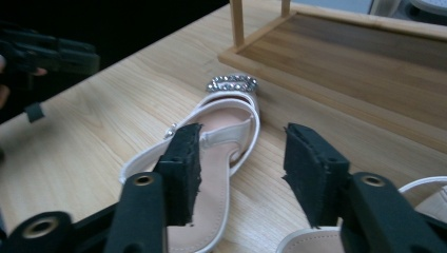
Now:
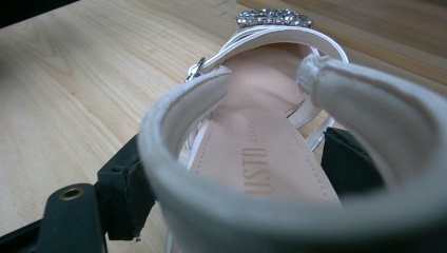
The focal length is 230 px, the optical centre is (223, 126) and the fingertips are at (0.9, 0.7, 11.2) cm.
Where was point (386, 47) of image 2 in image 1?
[320, 93]
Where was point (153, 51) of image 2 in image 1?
[156, 106]
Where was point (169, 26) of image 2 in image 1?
[168, 85]
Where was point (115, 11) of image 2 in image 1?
[131, 75]
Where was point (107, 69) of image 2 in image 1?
[125, 121]
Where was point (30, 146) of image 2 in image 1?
[78, 177]
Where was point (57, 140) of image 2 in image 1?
[94, 173]
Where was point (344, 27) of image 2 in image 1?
[294, 79]
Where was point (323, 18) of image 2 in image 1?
[279, 72]
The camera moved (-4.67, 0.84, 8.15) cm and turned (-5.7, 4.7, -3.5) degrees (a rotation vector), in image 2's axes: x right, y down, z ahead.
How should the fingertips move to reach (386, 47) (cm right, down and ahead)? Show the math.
In image 1: (320, 93)
Lens distortion: small
Corrected for the turn = (320, 93) rotated by (5.7, -4.7, 3.5) degrees = (302, 76)
Shift in x = 302 - 386 = -84 px
Pixels from centre = 302 - 223 = 79 px
Depth = (focal length * move right - pixels from centre * move ahead) / shift = (230 * (-4.67) - 79 * 8.15) / (-84) = (-1074.1 - 643.85) / (-84) = -1717.95 / (-84) = 20.5 cm
Right of the camera ~ 14.8 cm
Down from the camera ~ -7.0 cm
From the fingertips = (right, down, depth) - fingertips = (14.8, -7.0, 20.5) - (0.9, 0.7, 11.2) = (13.9, -7.7, 9.3) cm
Between the fingers? no
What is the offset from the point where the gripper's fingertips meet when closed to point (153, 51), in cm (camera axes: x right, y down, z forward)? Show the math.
In image 1: (156, 106)
Lens distortion: small
Corrected for the turn = (156, 106) rotated by (5.7, -4.7, 3.5) degrees = (136, 77)
Shift in y = 77 - 51 = 26 px
Pixels from centre = 77 - 126 = -49 px
Depth = (focal length * move down - pixels from centre * move ahead) / shift = (230 * 0.84 - (-49) * 8.15) / 26 = (193.2 - (-399.35)) / 26 = 592.55 / 26 = 22.8 cm
Right of the camera = (x - centre x) * depth / focal length = (153 - 223) * 22.8 / 230 = -6.9 cm
Down from the camera = (y - centre y) * depth / focal length = (51 - 126) * 22.8 / 230 = -7.4 cm
From the fingertips = (right, down, depth) - fingertips = (-6.9, -7.4, 22.8) - (0.9, 0.7, 11.2) = (-7.8, -8.1, 11.6) cm
Between the fingers? no
